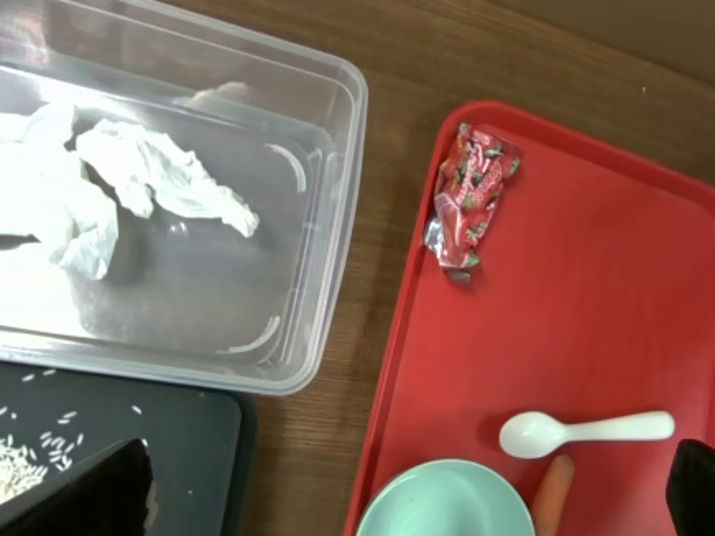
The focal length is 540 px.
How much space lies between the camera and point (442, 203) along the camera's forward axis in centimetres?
38.6

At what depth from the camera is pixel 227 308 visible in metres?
0.360

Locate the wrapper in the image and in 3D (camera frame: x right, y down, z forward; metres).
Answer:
(474, 204), at (0.088, -0.047, 0.396)

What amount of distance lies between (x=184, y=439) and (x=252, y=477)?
1.92 inches

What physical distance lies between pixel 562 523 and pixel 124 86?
43.3 cm

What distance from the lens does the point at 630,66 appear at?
46.4 centimetres

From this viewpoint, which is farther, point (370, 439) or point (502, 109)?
point (502, 109)

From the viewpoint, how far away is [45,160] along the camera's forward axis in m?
0.329

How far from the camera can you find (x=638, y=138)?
1.484 feet

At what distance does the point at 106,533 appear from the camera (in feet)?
0.282

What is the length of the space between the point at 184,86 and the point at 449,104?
19.5cm

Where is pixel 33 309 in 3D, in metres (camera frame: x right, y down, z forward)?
(-0.193, 0.025, 0.341)

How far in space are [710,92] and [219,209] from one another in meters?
0.465

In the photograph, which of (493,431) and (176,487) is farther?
(493,431)

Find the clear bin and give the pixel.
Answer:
(306, 263)

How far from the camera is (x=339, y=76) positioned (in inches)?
11.81

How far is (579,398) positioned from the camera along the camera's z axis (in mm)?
397

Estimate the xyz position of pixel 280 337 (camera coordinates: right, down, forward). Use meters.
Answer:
(-0.050, 0.047, 0.363)

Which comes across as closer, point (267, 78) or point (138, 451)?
point (138, 451)
